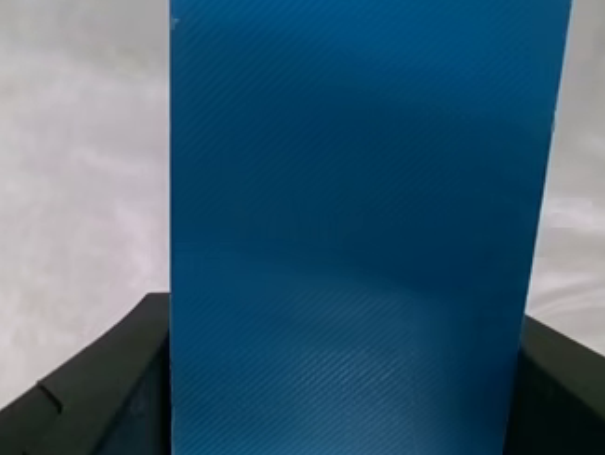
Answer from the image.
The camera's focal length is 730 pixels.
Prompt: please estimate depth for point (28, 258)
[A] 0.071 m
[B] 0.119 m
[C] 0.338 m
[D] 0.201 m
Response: D

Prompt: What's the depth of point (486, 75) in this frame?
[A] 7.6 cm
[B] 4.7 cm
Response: A

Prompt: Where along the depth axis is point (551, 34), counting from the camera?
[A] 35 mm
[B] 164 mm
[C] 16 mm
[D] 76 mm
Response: D

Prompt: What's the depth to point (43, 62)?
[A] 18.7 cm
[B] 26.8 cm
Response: A

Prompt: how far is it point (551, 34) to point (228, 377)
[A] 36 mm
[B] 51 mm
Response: B

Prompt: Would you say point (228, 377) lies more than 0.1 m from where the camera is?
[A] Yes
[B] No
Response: B

